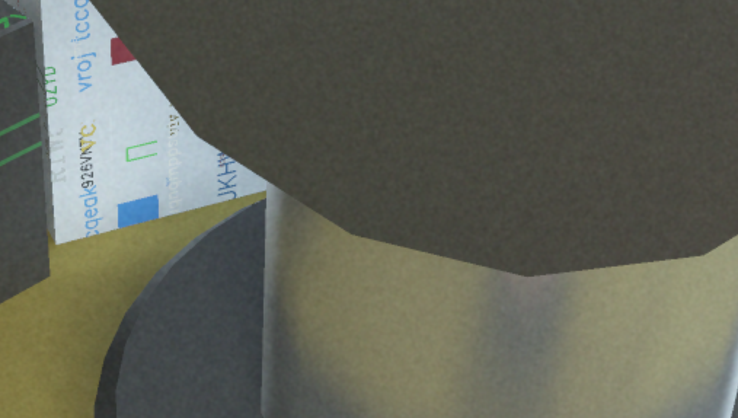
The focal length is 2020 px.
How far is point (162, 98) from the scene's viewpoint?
430mm

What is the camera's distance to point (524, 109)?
0.249 m

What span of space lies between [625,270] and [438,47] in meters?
0.061

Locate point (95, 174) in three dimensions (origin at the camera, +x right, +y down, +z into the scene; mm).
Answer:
(-59, -8, 435)

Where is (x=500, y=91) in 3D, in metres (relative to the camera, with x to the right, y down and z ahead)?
(0.016, -0.015, 0.249)

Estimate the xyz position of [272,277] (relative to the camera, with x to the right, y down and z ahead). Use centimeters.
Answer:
(-1.6, 1.1, 33.4)

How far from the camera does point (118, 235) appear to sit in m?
0.447

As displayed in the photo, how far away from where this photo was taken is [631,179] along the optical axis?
0.251 m

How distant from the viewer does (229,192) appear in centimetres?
45.6

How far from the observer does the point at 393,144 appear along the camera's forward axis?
0.260m

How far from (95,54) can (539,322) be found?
15.1 cm

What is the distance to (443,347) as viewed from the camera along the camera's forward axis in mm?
305

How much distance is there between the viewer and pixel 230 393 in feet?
1.193

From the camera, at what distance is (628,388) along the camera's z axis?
0.310 metres
